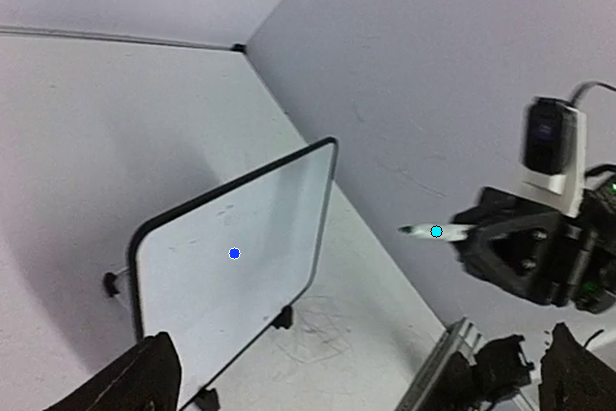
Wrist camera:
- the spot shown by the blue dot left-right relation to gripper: left
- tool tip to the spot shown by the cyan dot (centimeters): 14.2
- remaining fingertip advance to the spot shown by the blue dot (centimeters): 21.1
